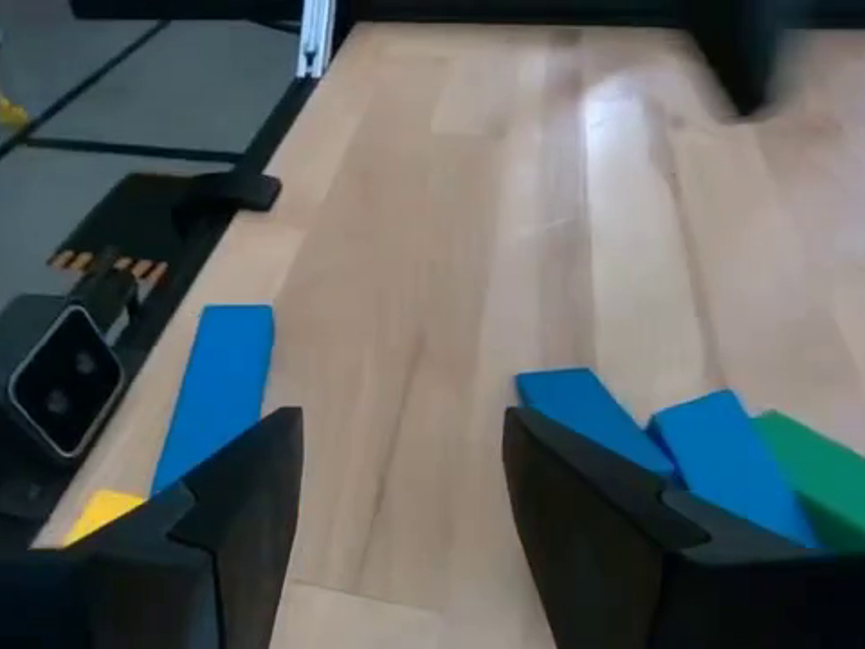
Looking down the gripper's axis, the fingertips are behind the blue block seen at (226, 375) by 106 mm.
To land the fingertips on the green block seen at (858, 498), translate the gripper 136 mm to the right, 49 mm down and 44 mm forward.
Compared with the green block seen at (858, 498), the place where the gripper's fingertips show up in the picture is higher.
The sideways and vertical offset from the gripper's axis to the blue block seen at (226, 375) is 58 mm to the left and 40 mm down.
